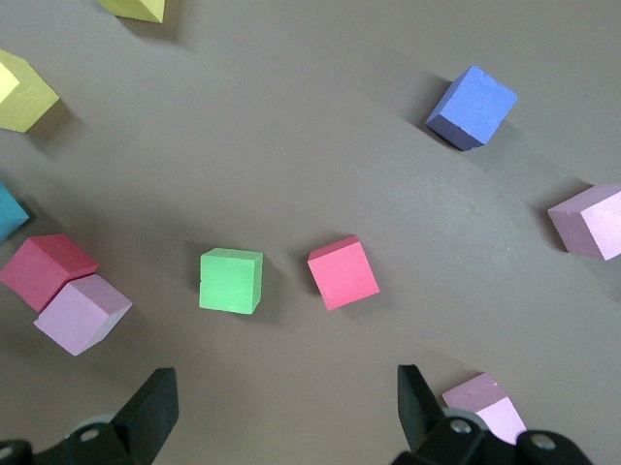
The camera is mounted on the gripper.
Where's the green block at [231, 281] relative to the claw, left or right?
left
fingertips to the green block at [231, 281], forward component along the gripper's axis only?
239mm
